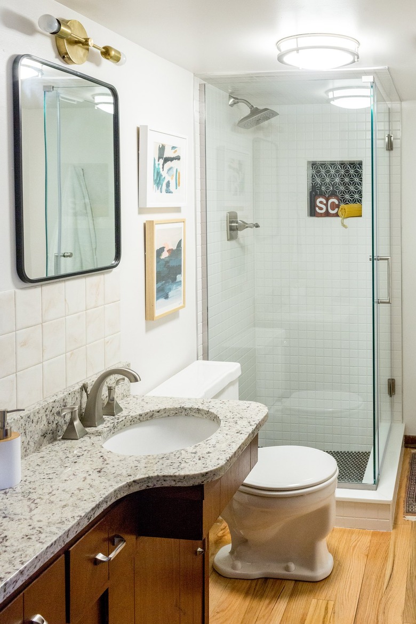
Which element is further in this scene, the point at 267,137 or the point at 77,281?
the point at 267,137

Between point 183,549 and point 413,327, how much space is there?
8.84 ft

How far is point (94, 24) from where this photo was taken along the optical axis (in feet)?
7.21

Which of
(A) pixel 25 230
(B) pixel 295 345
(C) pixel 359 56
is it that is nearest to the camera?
(A) pixel 25 230

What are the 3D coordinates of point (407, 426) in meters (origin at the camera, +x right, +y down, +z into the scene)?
(1.31, 0.75, 4.20)

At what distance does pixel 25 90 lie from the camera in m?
1.75

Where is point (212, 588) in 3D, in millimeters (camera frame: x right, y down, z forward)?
(16, 1086, 2521)

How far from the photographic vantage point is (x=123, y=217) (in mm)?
2443

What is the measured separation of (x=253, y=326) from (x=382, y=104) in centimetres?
134

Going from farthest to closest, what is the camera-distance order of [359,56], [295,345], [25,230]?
1. [295,345]
2. [359,56]
3. [25,230]

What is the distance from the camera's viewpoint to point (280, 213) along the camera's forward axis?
314 centimetres

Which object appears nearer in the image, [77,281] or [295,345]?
[77,281]

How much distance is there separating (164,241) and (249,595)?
4.84 ft

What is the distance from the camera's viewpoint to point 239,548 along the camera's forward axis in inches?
104

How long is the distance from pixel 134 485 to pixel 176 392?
3.71ft

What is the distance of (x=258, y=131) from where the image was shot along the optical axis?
3.09 meters

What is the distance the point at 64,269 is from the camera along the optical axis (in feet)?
6.46

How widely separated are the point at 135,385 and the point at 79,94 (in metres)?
1.14

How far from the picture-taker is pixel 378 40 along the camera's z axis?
8.17 ft

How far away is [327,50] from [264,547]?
200cm

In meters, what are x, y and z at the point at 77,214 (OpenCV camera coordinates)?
(-0.41, -0.31, 2.04)

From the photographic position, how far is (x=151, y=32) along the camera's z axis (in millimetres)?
2354
